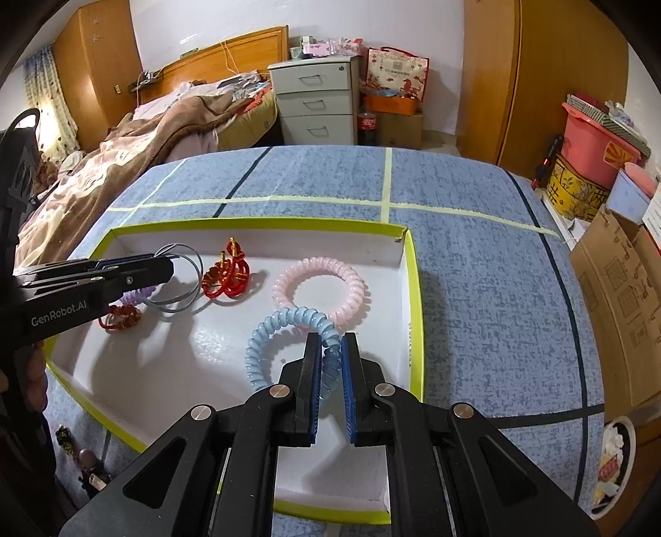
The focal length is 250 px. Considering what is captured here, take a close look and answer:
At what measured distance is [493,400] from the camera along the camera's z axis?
0.340 ft

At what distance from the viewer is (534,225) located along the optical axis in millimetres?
181

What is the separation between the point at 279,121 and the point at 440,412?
139.1 cm

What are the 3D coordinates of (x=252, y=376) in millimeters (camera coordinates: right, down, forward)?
(-39, 51, 120)

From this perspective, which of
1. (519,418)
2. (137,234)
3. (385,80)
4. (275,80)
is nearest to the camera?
(519,418)

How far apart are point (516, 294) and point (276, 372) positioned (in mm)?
163

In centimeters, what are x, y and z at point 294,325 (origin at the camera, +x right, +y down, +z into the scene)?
(-1.9, 2.7, 14.1)

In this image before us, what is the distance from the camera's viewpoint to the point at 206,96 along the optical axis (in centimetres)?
97.9

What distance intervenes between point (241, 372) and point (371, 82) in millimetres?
1514

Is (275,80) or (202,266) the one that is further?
(275,80)

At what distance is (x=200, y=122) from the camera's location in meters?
0.721

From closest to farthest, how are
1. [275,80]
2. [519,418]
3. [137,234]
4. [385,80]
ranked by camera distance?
1. [519,418]
2. [137,234]
3. [275,80]
4. [385,80]

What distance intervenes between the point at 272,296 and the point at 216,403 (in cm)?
7.3

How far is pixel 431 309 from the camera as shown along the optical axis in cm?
14.3

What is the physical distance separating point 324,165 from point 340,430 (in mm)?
243

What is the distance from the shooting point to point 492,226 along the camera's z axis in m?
0.182

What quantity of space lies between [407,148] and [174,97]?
5.246 ft

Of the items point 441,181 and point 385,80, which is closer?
point 441,181

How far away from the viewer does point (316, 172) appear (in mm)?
245

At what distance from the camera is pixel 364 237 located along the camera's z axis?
15.2 centimetres

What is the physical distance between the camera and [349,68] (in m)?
0.848

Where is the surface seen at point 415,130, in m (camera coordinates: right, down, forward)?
(0.497, -0.845, 1.224)

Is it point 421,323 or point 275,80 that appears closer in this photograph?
point 421,323
